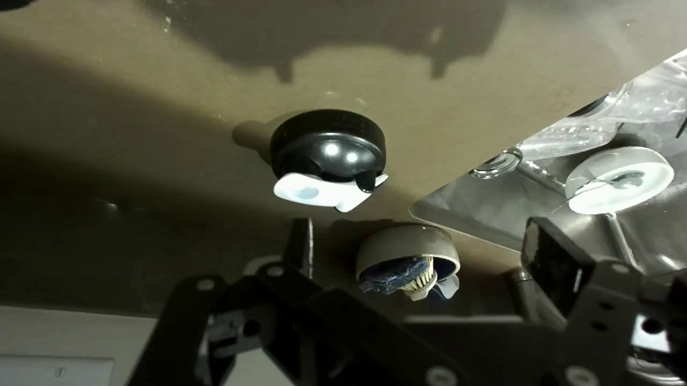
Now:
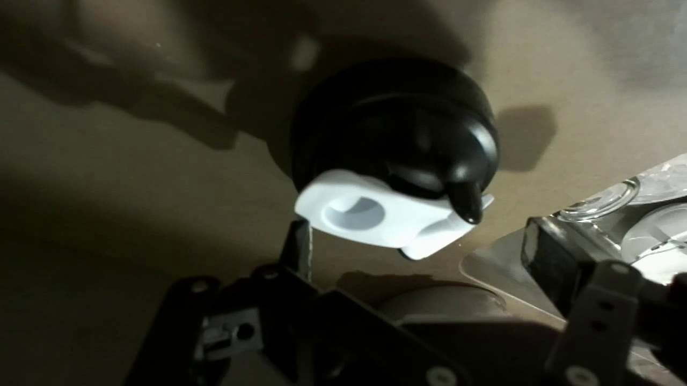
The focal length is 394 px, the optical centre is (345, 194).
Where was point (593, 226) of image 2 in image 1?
[542, 171]
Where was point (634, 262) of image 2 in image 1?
[572, 198]
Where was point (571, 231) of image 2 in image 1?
[523, 177]
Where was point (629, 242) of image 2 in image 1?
[570, 182]
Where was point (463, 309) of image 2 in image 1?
[414, 239]
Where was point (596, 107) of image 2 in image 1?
[457, 123]
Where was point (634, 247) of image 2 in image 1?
[572, 186]
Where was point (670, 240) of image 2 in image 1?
[596, 179]
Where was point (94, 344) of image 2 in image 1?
[183, 271]
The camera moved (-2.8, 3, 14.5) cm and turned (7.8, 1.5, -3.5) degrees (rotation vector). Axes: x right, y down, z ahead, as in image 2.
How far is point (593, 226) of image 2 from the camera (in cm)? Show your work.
Same point in image 1: (542, 171)
Lens distortion: small
Without the rotation = (542, 171) rotated by (-7.8, -1.5, 3.5) degrees = (529, 236)
Parallax in x = 529 - 593 = -64 px
Pixels from centre = 529 - 345 = 184 px
Depth = (focal length * move right - pixels from centre * move ahead) / parallax = (394 * (-2.8) - 184 * 14.5) / (-64) = (-1103.2 - 2668) / (-64) = -3771.2 / (-64) = 58.9 cm
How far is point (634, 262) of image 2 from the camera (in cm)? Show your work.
Same point in image 1: (572, 198)
Lens distortion: small
Without the rotation = (572, 198) rotated by (-7.8, -1.5, 3.5) degrees = (559, 265)
Parallax in x = 559 - 634 = -75 px
Pixels from centre = 559 - 345 = 214 px
Depth = (focal length * move right - pixels from centre * move ahead) / parallax = (394 * (-2.8) - 214 * 14.5) / (-75) = (-1103.2 - 3103) / (-75) = -4206.2 / (-75) = 56.1 cm
